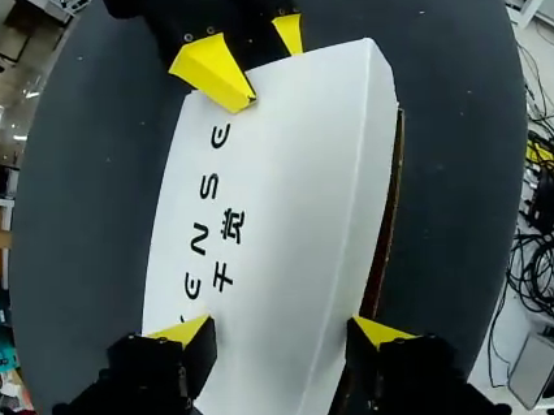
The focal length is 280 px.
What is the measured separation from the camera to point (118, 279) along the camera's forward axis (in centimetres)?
22.8

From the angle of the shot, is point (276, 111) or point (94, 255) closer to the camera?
point (276, 111)

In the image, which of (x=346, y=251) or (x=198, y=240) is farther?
(x=198, y=240)

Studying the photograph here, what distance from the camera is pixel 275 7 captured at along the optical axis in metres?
0.116

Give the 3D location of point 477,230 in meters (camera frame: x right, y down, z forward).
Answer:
(0.137, 0.015, 0.151)

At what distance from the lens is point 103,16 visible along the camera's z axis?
0.306m

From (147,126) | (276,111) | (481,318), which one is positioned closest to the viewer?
(276,111)

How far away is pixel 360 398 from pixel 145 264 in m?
0.208

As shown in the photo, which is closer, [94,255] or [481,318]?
[481,318]

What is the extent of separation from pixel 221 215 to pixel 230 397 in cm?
8.3

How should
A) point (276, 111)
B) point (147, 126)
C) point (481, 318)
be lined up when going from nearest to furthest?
point (276, 111)
point (481, 318)
point (147, 126)

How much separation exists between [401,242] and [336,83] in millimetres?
113

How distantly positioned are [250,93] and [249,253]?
6.8 centimetres

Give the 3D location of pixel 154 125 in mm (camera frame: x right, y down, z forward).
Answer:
(-114, -77, 230)

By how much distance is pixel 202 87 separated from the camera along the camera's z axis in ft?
0.364

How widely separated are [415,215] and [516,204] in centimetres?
8.5

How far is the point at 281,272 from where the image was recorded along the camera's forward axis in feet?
0.312

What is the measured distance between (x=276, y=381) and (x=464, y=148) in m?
0.184

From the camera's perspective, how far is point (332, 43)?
0.623ft

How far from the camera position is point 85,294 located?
24.4 centimetres

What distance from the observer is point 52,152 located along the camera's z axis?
0.292 m

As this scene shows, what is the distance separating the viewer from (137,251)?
22.3 centimetres

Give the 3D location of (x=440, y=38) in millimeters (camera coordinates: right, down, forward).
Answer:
(133, -142, 166)
